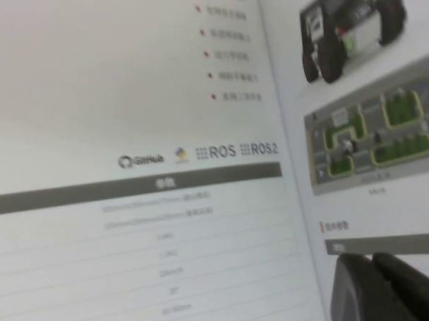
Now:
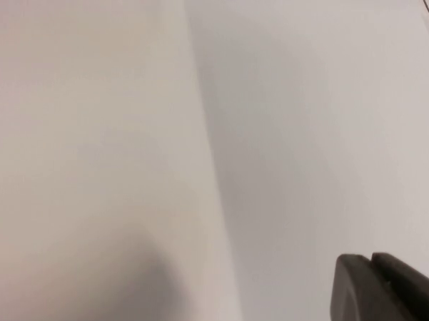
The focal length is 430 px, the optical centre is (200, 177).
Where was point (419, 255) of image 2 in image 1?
out of view
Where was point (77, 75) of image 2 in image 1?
[136, 89]
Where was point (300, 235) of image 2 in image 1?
hidden
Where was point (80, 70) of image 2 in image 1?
[138, 81]
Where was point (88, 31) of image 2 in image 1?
[137, 14]
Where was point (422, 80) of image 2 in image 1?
out of view
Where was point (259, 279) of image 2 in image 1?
out of view
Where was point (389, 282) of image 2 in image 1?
on the gripper
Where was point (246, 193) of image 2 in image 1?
[326, 226]
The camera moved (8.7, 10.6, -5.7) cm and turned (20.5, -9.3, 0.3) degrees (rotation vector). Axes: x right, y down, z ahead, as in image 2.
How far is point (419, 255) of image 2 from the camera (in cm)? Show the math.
Same point in image 1: out of view, so can't triangulate
Estimated depth ≈ 28.2 cm
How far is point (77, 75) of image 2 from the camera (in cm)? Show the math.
Same point in image 1: (136, 89)
Lens distortion: small
Corrected for the turn = (136, 89) rotated by (-20.5, 9.3, -0.3) degrees = (207, 245)
Disparity in y = 245 - 75 = 170 px
Pixels from centre = 245 - 177 = 68 px
Depth = (focal length * move down - pixels from centre * move ahead) / disparity = (430 * 10.6 - 68 * (-5.7)) / 170 = (4558 - (-387.6)) / 170 = 4945.6 / 170 = 29.1 cm
